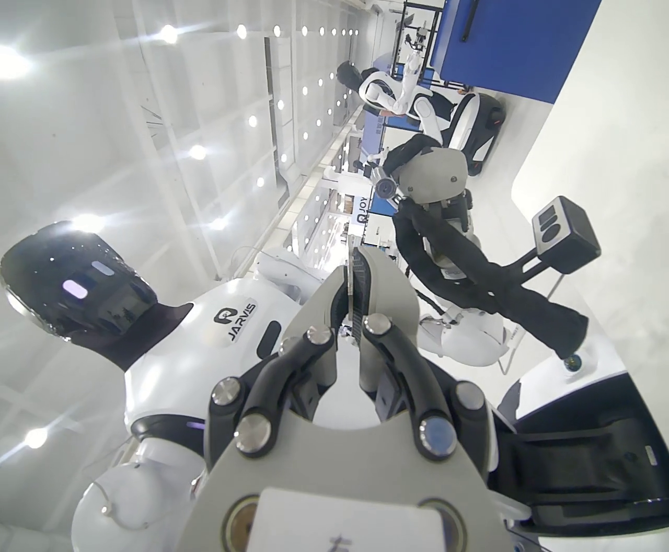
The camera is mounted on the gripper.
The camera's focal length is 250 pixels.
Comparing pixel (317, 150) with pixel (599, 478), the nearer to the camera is pixel (599, 478).
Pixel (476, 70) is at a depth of 34 inches.
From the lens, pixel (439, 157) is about 9 inches away.
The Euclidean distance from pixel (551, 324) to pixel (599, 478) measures 29 inches.
